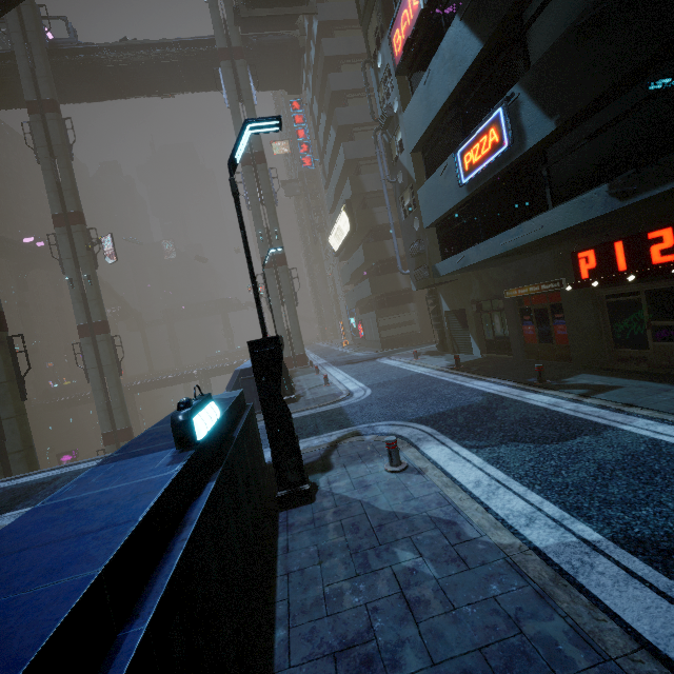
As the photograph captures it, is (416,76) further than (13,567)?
Yes

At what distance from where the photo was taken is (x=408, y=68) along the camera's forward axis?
41.7 feet

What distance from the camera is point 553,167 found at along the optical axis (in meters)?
7.52

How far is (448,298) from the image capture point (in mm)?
18750

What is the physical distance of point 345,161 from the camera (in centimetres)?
2998

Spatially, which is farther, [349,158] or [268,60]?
[268,60]

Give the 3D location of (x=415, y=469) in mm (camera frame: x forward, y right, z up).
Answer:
(6473, 1507, -2538)

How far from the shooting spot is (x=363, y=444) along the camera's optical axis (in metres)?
8.25

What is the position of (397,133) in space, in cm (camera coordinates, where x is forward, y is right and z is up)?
(1762, 317, 1066)

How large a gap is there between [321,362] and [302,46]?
28.9m

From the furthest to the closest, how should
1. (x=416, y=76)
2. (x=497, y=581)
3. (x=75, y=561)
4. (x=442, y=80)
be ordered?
(x=416, y=76)
(x=442, y=80)
(x=497, y=581)
(x=75, y=561)

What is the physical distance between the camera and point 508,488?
5.24m

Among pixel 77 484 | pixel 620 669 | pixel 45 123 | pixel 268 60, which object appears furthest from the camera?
pixel 268 60

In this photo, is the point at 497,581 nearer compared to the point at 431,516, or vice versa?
the point at 497,581

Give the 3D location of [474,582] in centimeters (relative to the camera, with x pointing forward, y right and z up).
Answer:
(363, 148, -265)

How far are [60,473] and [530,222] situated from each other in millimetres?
15835

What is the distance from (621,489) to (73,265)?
1365 inches

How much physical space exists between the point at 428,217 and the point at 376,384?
7326 millimetres

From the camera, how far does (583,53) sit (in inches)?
237

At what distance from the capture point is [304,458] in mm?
8133

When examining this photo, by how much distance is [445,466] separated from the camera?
21.0 ft

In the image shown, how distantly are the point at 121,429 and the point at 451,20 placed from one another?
106 feet

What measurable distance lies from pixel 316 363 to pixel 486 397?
799 inches
